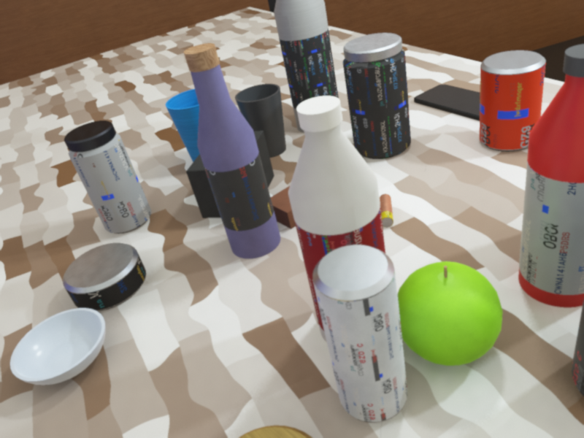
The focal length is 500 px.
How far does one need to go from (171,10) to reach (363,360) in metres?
2.600

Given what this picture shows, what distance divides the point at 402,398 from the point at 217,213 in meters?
0.362

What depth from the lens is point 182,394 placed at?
0.436 metres

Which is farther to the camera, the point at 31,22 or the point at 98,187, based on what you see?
the point at 31,22

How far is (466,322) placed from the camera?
0.363m

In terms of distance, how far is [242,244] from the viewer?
56.5 centimetres

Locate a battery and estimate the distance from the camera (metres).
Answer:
(386, 210), 0.577 metres

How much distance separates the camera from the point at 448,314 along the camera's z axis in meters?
0.365

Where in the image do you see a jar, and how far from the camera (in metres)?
(108, 176), 0.623 metres

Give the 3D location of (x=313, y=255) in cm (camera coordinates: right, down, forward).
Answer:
(1.7, 2.8, 38.8)

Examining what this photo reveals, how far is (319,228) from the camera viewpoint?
0.366m

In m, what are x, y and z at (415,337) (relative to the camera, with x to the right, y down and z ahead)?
(0.093, 0.090, 0.382)

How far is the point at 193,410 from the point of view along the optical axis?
420mm

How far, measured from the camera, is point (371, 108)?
65.9cm

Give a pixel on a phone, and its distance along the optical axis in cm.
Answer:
[452,101], 79.7 cm

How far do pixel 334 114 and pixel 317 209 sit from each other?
0.067 metres

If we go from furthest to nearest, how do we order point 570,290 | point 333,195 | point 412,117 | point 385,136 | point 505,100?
point 412,117, point 385,136, point 505,100, point 570,290, point 333,195

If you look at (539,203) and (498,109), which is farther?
(498,109)

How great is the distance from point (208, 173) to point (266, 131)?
24.0cm

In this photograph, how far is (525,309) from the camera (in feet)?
1.441
